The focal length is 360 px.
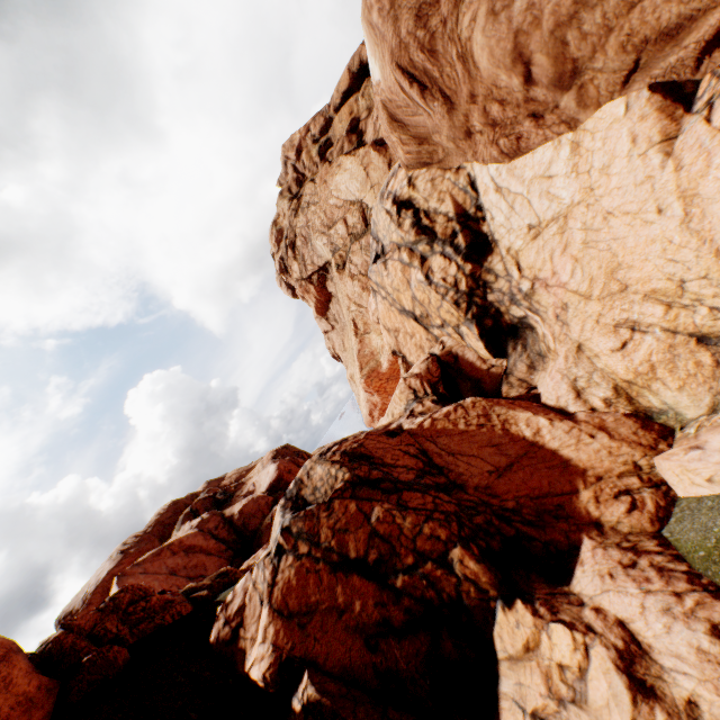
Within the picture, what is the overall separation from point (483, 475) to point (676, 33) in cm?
954

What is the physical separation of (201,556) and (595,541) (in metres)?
44.9

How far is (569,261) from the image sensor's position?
939cm

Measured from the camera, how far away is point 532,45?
8.34m

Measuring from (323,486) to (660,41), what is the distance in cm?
1182

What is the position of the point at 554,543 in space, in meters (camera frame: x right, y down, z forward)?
(3.61, 3.42, 6.70)

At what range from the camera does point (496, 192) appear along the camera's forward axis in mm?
11617

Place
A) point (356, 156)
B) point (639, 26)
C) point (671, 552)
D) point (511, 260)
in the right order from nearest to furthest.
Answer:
point (671, 552) < point (639, 26) < point (511, 260) < point (356, 156)

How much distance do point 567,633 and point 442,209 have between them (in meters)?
12.5

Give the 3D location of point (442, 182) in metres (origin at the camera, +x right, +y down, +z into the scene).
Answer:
(3.06, -6.56, 13.33)

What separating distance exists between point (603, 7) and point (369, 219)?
789 inches

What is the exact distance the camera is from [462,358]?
514 inches

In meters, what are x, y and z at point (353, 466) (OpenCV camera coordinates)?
(-0.16, 2.72, 9.20)

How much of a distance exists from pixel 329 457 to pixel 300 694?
4.77 meters

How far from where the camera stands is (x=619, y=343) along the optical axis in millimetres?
8062

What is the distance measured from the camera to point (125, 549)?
1857 inches

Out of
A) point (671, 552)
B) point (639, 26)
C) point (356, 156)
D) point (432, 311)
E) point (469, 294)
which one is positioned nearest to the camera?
point (671, 552)

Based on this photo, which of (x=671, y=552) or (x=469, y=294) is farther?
(x=469, y=294)

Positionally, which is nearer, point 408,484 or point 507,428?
point 408,484

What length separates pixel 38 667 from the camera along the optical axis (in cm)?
847

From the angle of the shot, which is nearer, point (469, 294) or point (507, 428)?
point (507, 428)

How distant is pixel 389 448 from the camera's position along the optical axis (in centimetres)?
1002

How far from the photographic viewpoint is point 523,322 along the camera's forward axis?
450 inches
